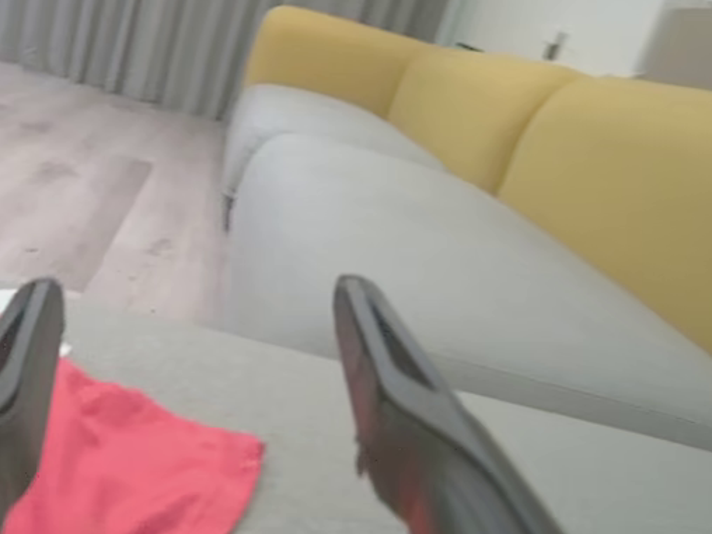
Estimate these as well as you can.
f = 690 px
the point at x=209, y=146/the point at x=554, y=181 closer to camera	point at x=554, y=181
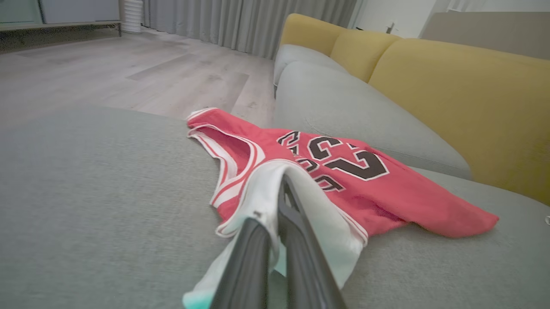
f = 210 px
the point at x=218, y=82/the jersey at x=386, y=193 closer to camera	jersey at x=386, y=193
